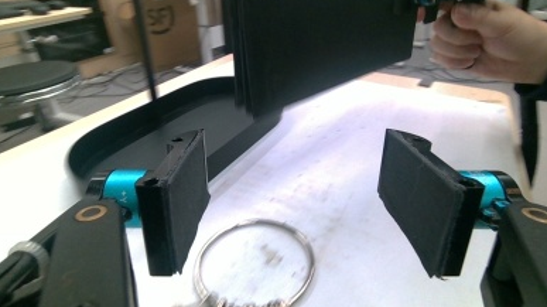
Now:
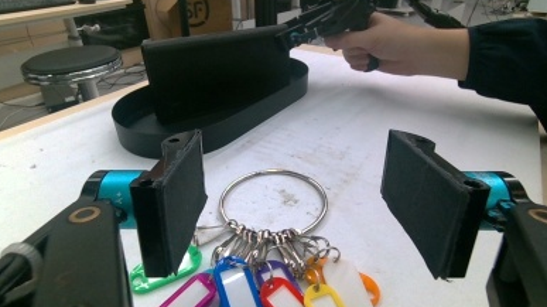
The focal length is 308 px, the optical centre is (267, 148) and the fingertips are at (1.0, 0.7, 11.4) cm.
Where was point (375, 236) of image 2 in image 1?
[368, 300]
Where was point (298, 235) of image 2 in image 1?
out of view
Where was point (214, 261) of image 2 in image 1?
out of view
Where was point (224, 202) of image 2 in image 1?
[200, 268]
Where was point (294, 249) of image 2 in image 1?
out of view
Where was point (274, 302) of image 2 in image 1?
out of view
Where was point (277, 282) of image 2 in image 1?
out of view
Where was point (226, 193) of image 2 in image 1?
[202, 254]
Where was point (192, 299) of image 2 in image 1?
out of view
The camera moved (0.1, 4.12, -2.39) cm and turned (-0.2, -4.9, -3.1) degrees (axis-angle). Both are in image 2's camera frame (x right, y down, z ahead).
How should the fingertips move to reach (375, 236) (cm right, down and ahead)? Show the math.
Match in image 1: (368, 300)
Lens distortion: small
Without the rotation = (368, 300) rotated by (0.2, 4.9, 3.1) degrees = (389, 310)
Shift in y = 310 - 236 = 74 px
Pixels from centre = 310 - 148 = 162 px
Depth = (focal length × move down - pixels from centre × move ahead) / shift = (308 × 4.12 - 162 × (-2.39)) / 74 = (1268.96 - (-387.18)) / 74 = 1656.14 / 74 = 22.4 cm
Right of the camera = (x - centre x) × depth / focal length = (375 - 267) × 22.4 / 308 = 7.9 cm
Down from the camera = (y - centre y) × depth / focal length = (236 - 148) × 22.4 / 308 = 6.4 cm
Offset = (right, down, depth) - fingertips = (7.9, 6.4, 22.4) - (1.0, 0.7, 11.4) = (6.9, 5.7, 11.0) cm
Is that point where the fingertips would close? no
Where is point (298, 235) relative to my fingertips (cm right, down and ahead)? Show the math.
Match in image 1: out of view, so can't triangulate
Depth ≈ 21.9 cm
Right of the camera = (x - centre x) × depth / focal length = (298 - 267) × 21.9 / 308 = 2.2 cm
Down from the camera = (y - centre y) × depth / focal length = (235 - 148) × 21.9 / 308 = 6.2 cm
Offset = (right, down, depth) - fingertips = (2.2, 6.2, 21.9) - (1.0, 0.7, 11.4) = (1.2, 5.5, 10.5) cm
Is that point where the fingertips would close? no
